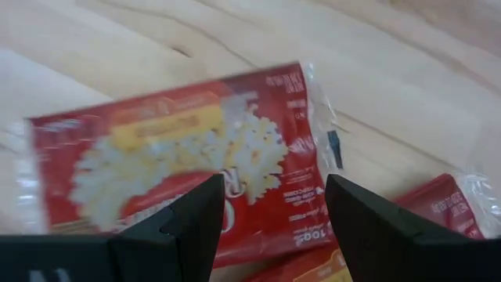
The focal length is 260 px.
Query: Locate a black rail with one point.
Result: no black rail in view
